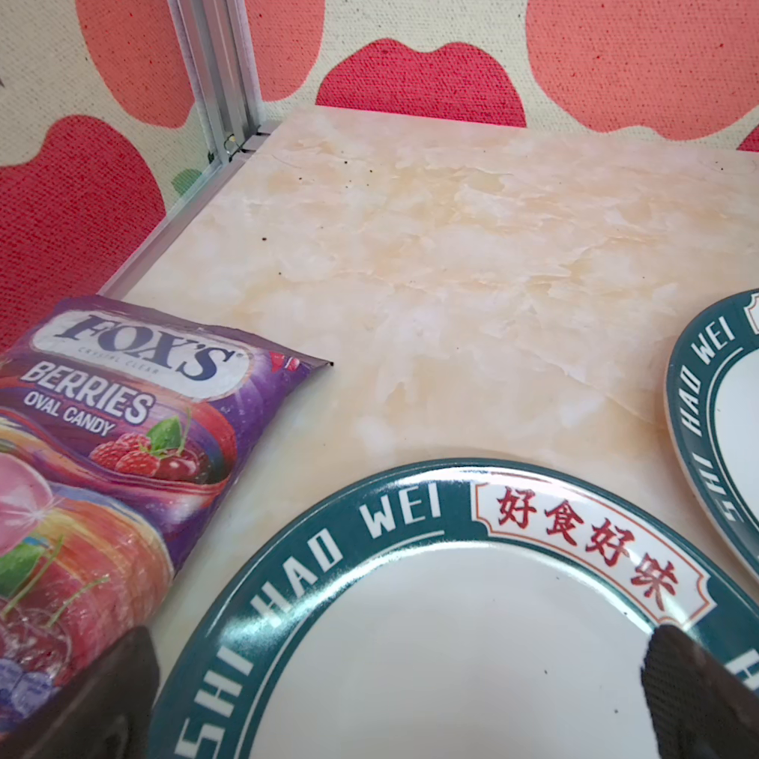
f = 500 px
(1) Would the centre of the photo get closer to the purple packet at x=5, y=514 if the purple packet at x=5, y=514 were nudged slightly leftward?
Solution: no
(2) To place a caption next to the purple packet at x=5, y=514 inside the gap between the purple packet at x=5, y=514 and the gripper, should it sit to the left or right of the purple packet at x=5, y=514?
Solution: right
